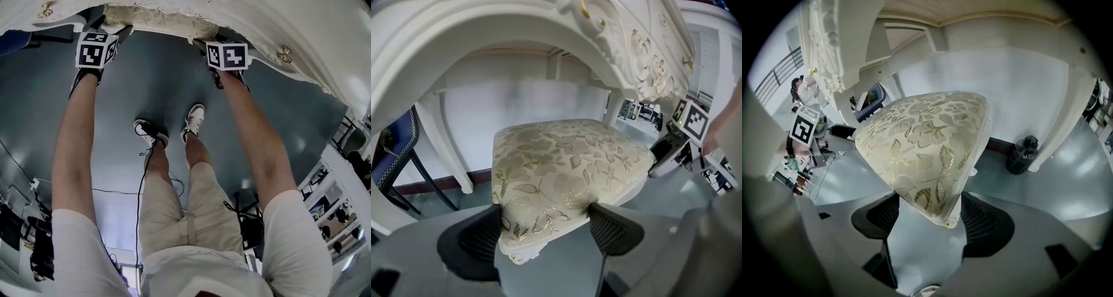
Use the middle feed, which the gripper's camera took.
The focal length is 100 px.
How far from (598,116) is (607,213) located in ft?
2.364

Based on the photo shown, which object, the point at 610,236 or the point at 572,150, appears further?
the point at 572,150

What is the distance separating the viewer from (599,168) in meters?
0.110

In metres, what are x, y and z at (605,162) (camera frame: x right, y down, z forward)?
(0.058, 0.017, 0.116)

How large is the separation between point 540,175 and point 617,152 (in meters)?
0.110

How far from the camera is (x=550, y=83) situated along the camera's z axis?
0.427 meters

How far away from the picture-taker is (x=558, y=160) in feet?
0.355

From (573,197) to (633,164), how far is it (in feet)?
0.336

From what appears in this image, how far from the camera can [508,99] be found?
389 millimetres

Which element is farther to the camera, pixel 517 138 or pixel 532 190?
pixel 517 138

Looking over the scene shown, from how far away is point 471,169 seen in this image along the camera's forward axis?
468 mm

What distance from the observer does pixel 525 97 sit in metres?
0.418

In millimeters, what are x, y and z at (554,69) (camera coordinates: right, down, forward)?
(-3, -262, 295)

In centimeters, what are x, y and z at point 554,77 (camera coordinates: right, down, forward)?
(-0.2, -23.6, 30.5)

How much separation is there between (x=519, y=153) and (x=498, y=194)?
0.050 metres

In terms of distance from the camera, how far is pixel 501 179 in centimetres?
8.9

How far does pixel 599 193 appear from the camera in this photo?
9.3 cm

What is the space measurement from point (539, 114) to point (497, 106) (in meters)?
0.196

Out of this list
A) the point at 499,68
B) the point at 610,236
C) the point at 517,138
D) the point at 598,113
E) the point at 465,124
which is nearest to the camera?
the point at 610,236

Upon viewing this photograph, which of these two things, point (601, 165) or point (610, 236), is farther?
point (601, 165)

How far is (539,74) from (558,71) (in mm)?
142

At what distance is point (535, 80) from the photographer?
0.392 meters

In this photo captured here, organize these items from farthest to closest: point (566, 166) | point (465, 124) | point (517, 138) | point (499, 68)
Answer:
point (465, 124)
point (499, 68)
point (517, 138)
point (566, 166)
